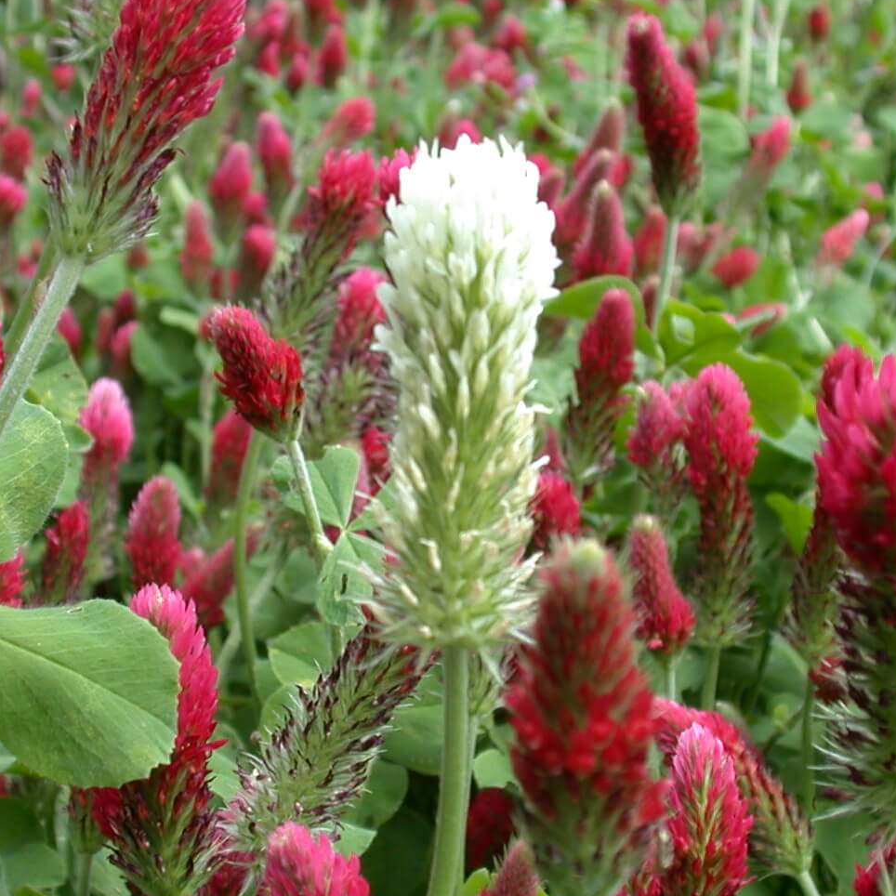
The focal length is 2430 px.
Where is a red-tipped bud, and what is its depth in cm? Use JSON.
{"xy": [585, 729], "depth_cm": 23.5}
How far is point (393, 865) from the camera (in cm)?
41.9
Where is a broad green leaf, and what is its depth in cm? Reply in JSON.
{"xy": [69, 685], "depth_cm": 29.5}
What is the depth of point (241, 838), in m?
0.31
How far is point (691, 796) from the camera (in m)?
0.28
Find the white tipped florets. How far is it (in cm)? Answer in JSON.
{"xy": [461, 391], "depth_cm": 25.1}
